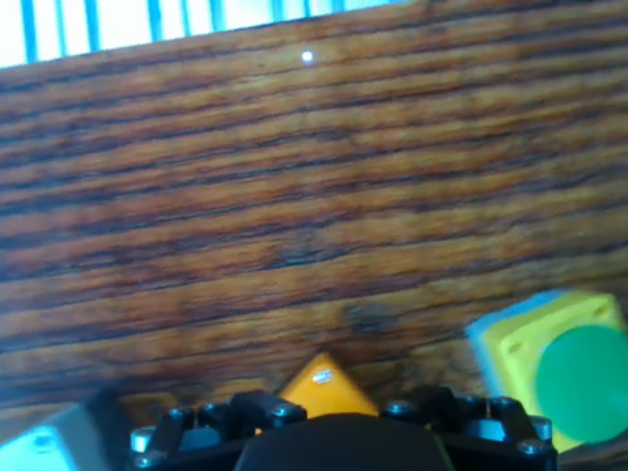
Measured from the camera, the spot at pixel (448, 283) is 394 millimetres away.
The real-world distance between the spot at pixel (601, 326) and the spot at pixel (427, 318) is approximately 112 millimetres.
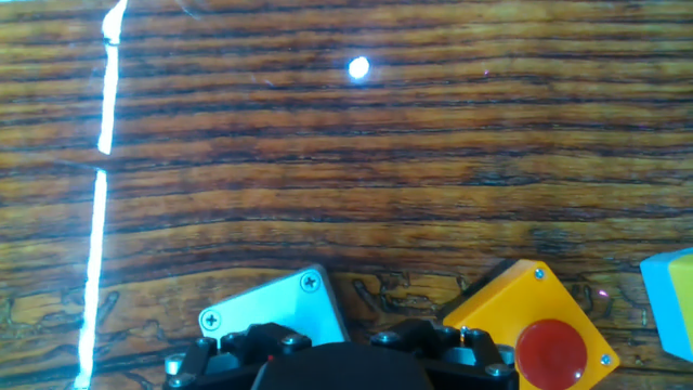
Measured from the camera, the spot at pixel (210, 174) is 372 millimetres away.
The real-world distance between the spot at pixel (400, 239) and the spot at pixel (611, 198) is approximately 163 millimetres.
